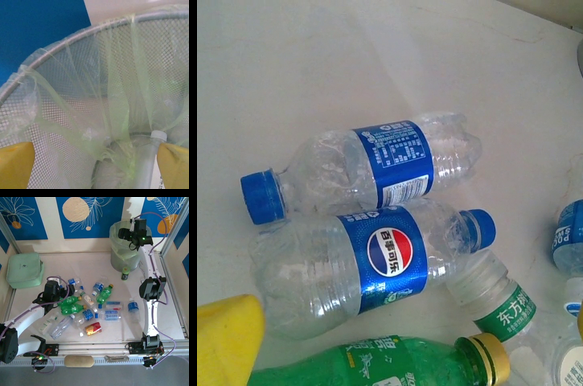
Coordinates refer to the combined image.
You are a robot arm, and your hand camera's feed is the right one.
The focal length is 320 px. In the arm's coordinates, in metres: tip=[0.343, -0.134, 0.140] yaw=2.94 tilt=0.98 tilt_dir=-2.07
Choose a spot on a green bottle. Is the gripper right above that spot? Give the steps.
Green bottle: pixel (390, 362)
Going straight down, the gripper lands at: (340, 332)
Gap right in the picture ≈ 0.016 m
Gap up in the picture ≈ -0.015 m
Picture right, in the arm's axes = (cos(yaw), sin(yaw)) = (cos(2.94), sin(2.94)) = (-0.980, 0.200)
Picture up, in the arm's axes = (-sin(yaw), cos(yaw)) = (-0.200, -0.980)
Move = gap right * picture right + gap up * picture up = 0.016 * (-0.980, 0.200) + (-0.015) * (-0.200, -0.980) = (-0.013, 0.018) m
Goal = tip + move = (0.343, -0.134) + (-0.013, 0.018) = (0.330, -0.116) m
Length of the move = sqrt((-0.013)^2 + 0.018^2) = 0.022 m
Lined up (within 0.02 m)? 0.022 >= 0.02, so no
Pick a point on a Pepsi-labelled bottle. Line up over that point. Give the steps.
Pepsi-labelled bottle: pixel (366, 261)
Going straight down, the gripper lands at: (340, 332)
Gap right in the picture ≈ 0.000 m
Gap up in the picture ≈ 0.032 m
Picture right, in the arm's axes = (cos(yaw), sin(yaw)) = (cos(2.94), sin(2.94)) = (-0.980, 0.200)
Picture up, in the arm's axes = (-sin(yaw), cos(yaw)) = (-0.200, -0.980)
Move = gap right * picture right + gap up * picture up = 0.000 * (-0.980, 0.200) + 0.032 * (-0.200, -0.980) = (-0.006, -0.031) m
Goal = tip + move = (0.343, -0.134) + (-0.006, -0.031) = (0.337, -0.165) m
Length of the move = sqrt((-0.006)^2 + (-0.031)^2) = 0.032 m
Already lined up (within 0.02 m)? 0.032 >= 0.02, so no
